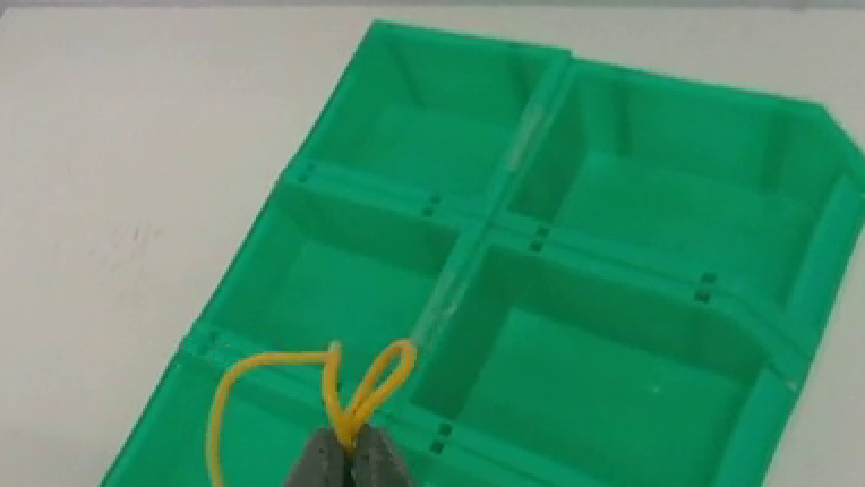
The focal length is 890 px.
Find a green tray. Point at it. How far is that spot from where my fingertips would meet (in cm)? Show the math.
Where the fingertips would meet: pixel (350, 445), depth ≈ 14.9 cm
Green tray: pixel (605, 248), depth ≈ 45.7 cm
Forward = object depth - fingertip depth = 45.7 - 14.9 = 30.8 cm
Right of the fingertips ≈ 12.9 cm
Down from the fingertips ≈ -6.5 cm
Straight-line distance = √(forward² + right² + down²) = √(30.8² + 12.9² + (-6.5)²) = 34.0 cm
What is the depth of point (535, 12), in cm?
64.1
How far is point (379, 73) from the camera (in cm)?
61.0
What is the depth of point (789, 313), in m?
0.448
